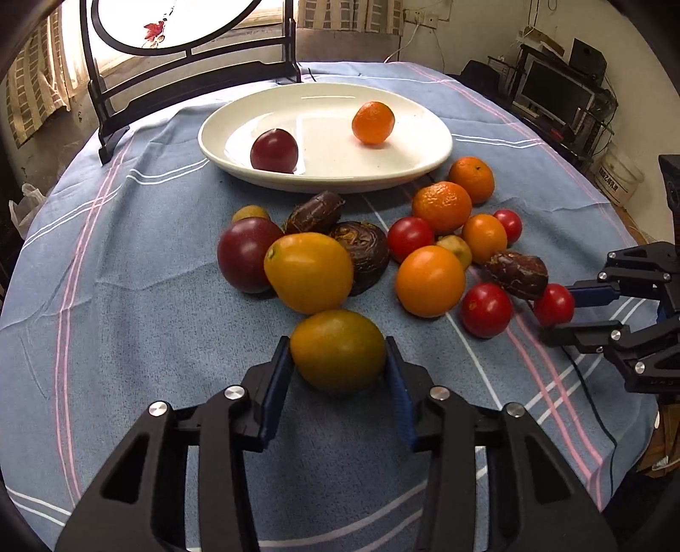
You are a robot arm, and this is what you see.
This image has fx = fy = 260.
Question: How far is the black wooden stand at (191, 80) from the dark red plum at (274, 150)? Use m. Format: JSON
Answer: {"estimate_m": 0.325}

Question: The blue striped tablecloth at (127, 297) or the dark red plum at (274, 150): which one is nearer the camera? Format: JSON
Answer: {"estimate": "blue striped tablecloth"}

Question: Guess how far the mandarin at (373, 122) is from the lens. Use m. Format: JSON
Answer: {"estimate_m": 0.209}

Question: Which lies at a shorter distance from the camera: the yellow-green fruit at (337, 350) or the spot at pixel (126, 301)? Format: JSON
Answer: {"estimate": "yellow-green fruit at (337, 350)"}

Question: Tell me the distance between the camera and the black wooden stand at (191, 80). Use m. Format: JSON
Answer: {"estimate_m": 0.286}

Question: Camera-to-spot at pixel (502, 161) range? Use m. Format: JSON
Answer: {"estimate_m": 0.265}

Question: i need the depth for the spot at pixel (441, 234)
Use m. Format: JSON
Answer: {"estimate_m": 0.163}

